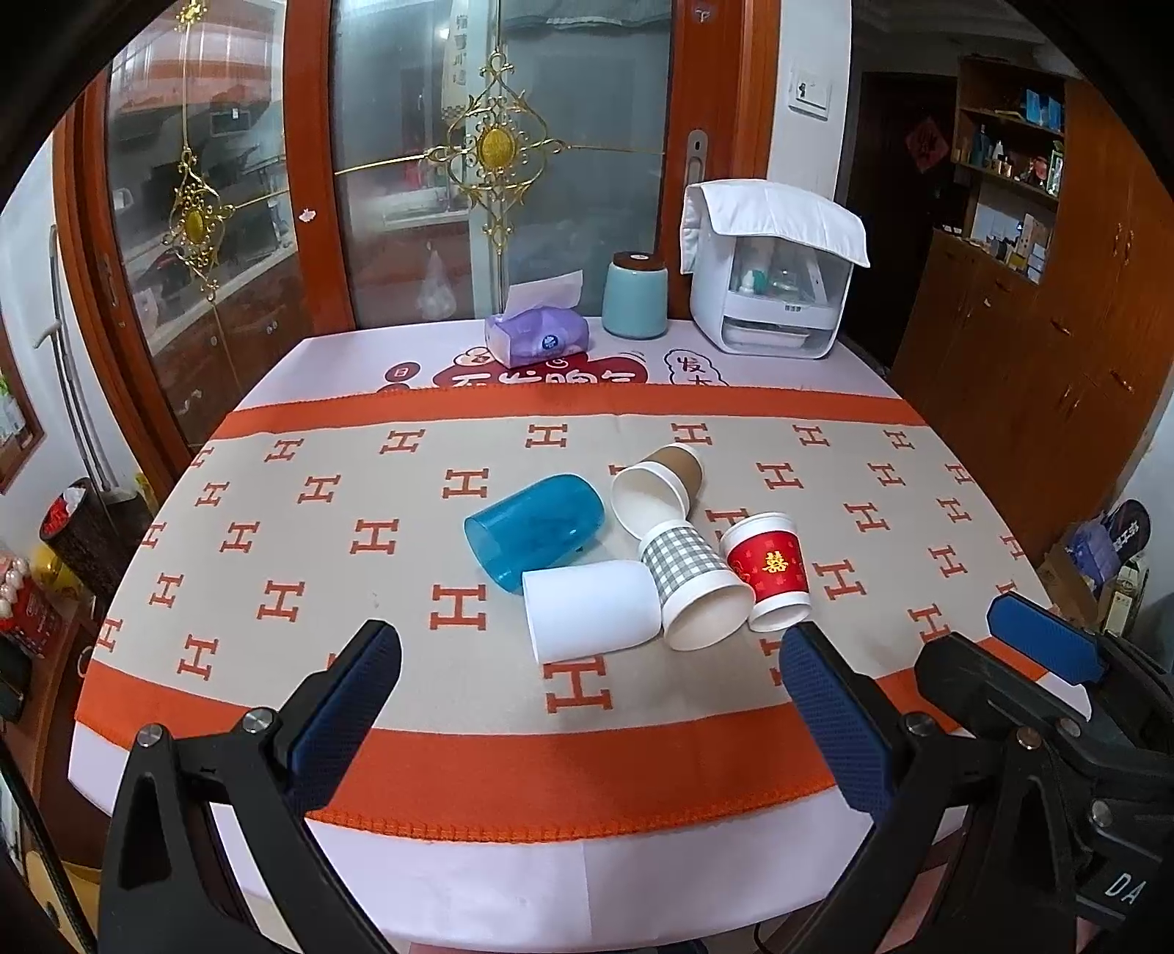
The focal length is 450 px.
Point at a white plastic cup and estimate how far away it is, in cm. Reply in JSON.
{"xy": [588, 607], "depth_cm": 29.4}
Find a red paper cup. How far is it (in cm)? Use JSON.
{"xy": [760, 548], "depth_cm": 32.5}
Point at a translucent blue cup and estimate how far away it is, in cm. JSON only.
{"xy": [536, 528], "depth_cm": 34.2}
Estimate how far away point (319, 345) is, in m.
0.72
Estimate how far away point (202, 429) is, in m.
0.99
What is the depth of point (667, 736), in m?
0.27
